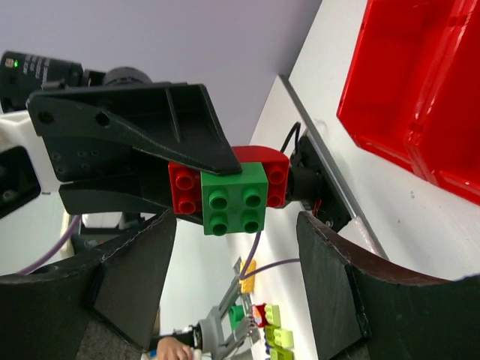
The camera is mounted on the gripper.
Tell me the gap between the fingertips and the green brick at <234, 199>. I'd put it at 0.5 inches.
